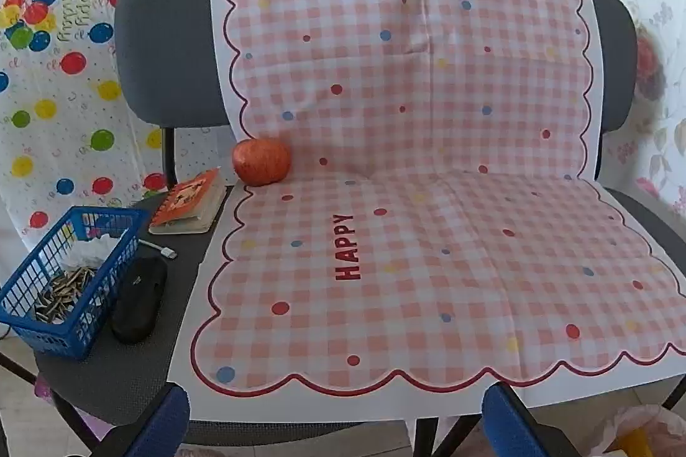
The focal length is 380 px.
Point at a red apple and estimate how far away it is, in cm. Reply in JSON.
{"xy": [262, 161], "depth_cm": 48.5}
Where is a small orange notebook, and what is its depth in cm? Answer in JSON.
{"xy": [193, 202], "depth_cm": 42.7}
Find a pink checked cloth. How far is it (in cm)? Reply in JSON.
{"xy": [439, 239], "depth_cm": 39.2}
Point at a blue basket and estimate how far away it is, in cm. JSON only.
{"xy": [73, 337], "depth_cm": 25.5}
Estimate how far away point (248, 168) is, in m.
0.49
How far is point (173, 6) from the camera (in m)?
0.39
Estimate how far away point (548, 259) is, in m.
0.37
